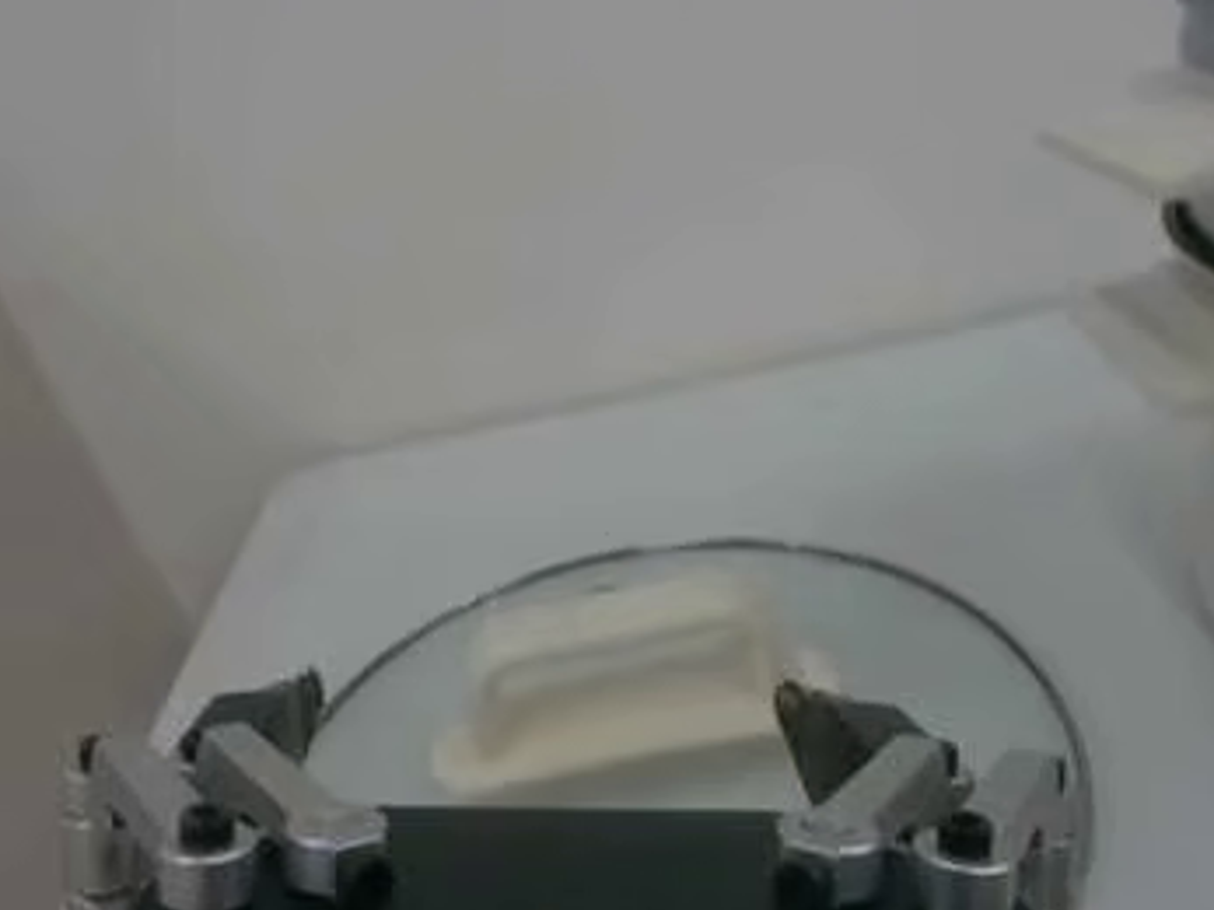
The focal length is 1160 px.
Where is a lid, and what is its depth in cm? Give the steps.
Position in the image: (879, 635)
Endpoints: (376, 663), (1058, 693)
Span in pixels = sqrt((1058 - 376)^2 + (693 - 663)^2) = 683 px
Real span ≈ 26.3 cm
Depth = focal length * real span / span in pixels = 1160 * 26.3 / 683 = 44.7 cm
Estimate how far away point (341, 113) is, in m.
0.645
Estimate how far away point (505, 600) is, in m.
0.515
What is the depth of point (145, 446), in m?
0.742
